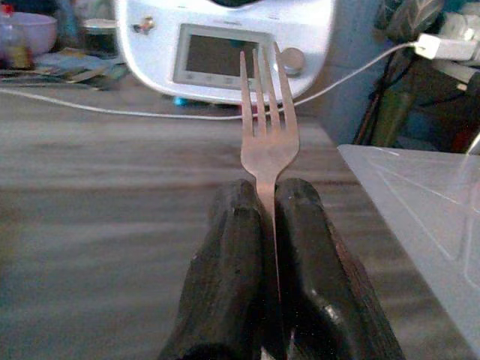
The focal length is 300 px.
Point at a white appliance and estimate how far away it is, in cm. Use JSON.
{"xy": [182, 45], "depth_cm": 39.5}
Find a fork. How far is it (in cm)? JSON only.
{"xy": [271, 144], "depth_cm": 11.7}
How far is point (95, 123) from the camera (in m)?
0.346
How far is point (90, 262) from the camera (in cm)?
17.7
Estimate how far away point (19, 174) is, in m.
0.243
